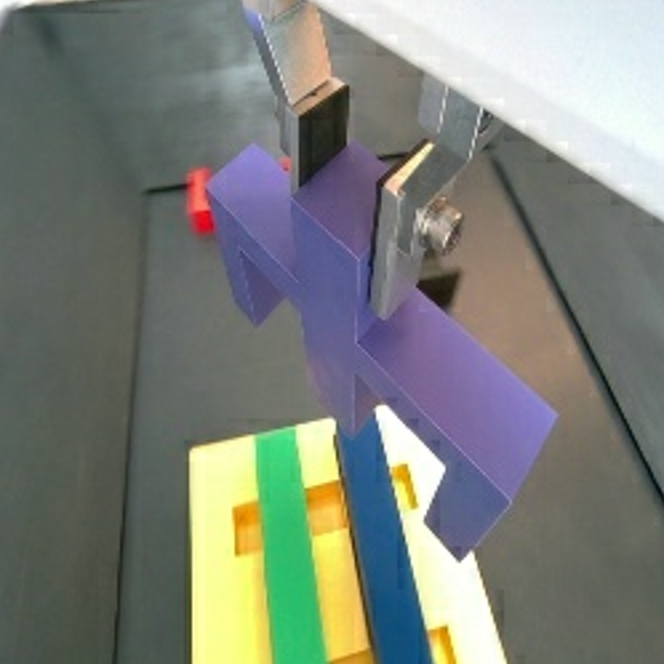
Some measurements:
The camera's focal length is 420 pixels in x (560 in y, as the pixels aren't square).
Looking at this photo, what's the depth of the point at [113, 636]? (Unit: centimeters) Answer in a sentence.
From where the picture was taken, the point at [113, 636] is about 35.1cm away.

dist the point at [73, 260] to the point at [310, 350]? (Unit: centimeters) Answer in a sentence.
The straight-line distance between the point at [73, 260] and the point at [310, 350] is 38.9cm.

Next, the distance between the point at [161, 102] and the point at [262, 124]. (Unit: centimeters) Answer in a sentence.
The point at [161, 102] and the point at [262, 124] sit about 14.7cm from each other.

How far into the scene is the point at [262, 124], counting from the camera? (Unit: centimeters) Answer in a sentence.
The image puts the point at [262, 124] at a depth of 62.7cm.

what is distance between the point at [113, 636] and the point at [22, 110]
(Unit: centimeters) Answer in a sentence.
The point at [22, 110] lies at a distance from the point at [113, 636] of about 45.6cm.

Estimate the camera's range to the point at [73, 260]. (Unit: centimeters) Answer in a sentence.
From the lens, the point at [73, 260] is about 46.5cm away.

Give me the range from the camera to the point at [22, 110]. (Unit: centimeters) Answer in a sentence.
The scene depth at the point at [22, 110] is 49.0cm.

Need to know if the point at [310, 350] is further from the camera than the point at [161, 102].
no

